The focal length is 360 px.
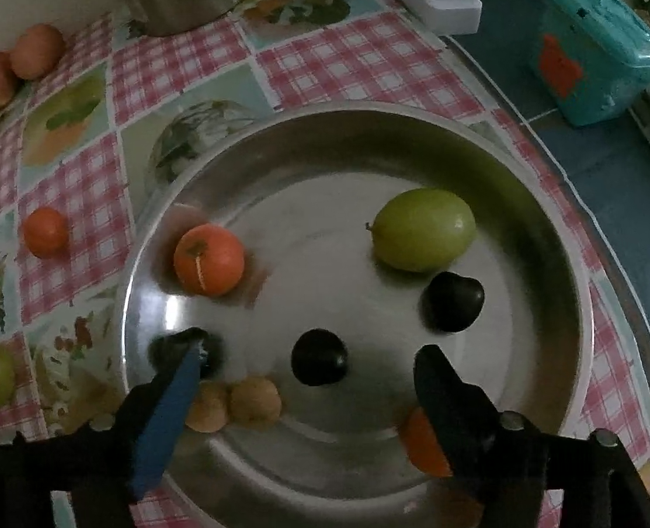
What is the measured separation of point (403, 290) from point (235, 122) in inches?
5.99

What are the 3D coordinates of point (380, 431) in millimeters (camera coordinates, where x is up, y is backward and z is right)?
(-83, -162, 28)

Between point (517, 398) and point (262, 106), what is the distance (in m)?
0.232

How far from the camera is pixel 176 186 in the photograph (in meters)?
0.173

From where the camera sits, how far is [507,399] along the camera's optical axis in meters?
0.153

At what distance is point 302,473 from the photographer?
159 millimetres

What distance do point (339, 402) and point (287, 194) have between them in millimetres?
115

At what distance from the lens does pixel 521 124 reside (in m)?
0.201

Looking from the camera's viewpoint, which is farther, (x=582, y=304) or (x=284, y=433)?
(x=284, y=433)

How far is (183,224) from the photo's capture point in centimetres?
18.0

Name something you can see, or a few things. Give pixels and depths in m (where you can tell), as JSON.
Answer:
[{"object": "teal box", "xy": [594, 50]}, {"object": "green fruit", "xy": [424, 229], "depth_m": 0.153}, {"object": "steel dish", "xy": [528, 229], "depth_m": 0.160}]

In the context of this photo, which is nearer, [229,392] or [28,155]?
[229,392]

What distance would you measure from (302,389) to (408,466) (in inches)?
2.67

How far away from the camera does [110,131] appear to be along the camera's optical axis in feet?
0.770

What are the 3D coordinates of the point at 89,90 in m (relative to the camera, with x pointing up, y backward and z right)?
(0.164, -0.255, -0.220)

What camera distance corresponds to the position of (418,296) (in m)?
0.179

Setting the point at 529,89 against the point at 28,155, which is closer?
the point at 529,89

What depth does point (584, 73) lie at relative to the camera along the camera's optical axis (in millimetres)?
158
